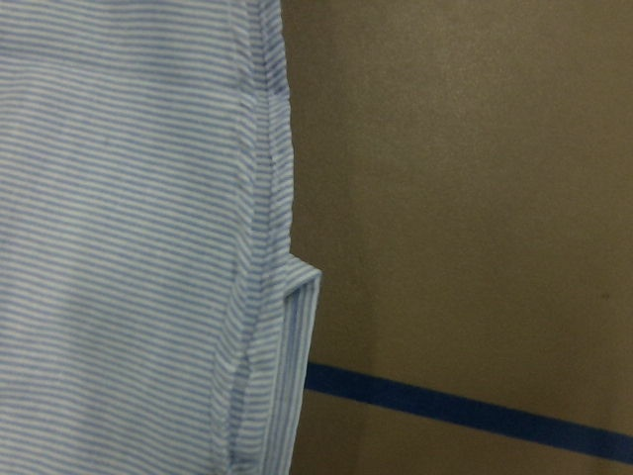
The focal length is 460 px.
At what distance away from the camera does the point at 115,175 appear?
0.149m

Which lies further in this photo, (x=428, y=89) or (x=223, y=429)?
(x=428, y=89)

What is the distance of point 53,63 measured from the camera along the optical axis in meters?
0.153

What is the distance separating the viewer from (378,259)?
163 mm

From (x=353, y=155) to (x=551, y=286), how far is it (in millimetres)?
85

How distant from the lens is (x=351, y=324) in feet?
0.530

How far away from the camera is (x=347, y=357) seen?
0.160 meters

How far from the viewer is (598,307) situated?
16.5 centimetres

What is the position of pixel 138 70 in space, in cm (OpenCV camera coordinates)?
(-5.9, -5.5, 15.2)

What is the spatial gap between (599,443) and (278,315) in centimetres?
12.4

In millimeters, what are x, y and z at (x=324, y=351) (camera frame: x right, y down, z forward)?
(2, 41, 160)

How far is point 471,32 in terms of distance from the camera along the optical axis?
168 millimetres

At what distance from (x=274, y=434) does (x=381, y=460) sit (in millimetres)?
39

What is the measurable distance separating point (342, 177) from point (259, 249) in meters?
0.042

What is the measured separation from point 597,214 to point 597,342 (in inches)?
1.83

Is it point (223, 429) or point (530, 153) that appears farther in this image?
point (530, 153)

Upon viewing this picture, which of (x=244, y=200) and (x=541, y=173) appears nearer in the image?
(x=244, y=200)

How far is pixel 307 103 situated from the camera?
16.5 centimetres

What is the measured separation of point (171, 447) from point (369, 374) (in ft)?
0.227

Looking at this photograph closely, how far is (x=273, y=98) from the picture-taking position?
0.478 feet

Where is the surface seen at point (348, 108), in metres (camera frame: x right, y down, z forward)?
(0.011, -0.046, 0.165)
